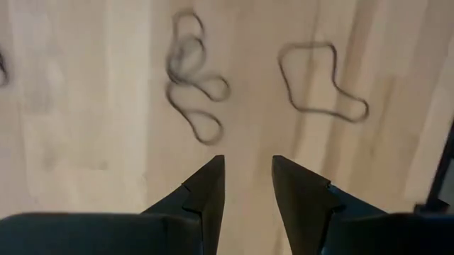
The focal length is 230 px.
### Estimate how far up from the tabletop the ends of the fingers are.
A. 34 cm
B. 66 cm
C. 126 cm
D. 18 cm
D.

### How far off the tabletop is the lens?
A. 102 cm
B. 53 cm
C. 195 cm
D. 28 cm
D.

